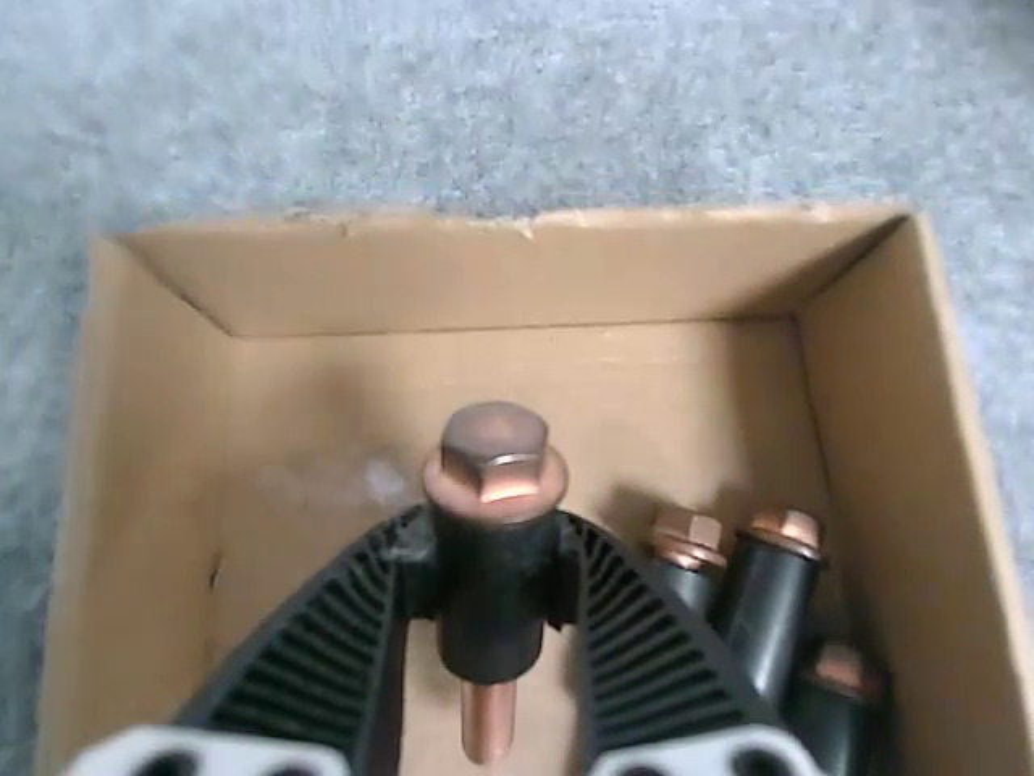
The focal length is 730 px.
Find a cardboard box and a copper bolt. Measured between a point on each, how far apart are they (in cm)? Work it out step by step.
Cardboard box: pixel (731, 362), depth ~ 18.6 cm
Copper bolt: pixel (684, 537), depth ~ 15.8 cm
Offset across the image ~ 4.3 cm
Depth offset = 18.6 - 15.8 = 2.8 cm
Distance = sqrt(offset across the image**2 + depth offset**2) = sqrt(4.3**2 + 2.8**2) = 5.1 cm
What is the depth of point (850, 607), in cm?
17.1
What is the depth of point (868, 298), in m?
0.161
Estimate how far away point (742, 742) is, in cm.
7.7
